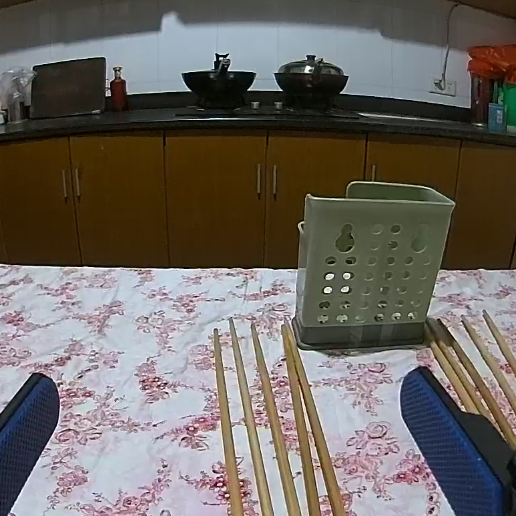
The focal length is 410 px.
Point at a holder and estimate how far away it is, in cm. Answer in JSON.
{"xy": [371, 266], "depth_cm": 34.4}
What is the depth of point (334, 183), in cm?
153.5
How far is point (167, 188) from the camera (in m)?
1.554
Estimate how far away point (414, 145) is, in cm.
146.7
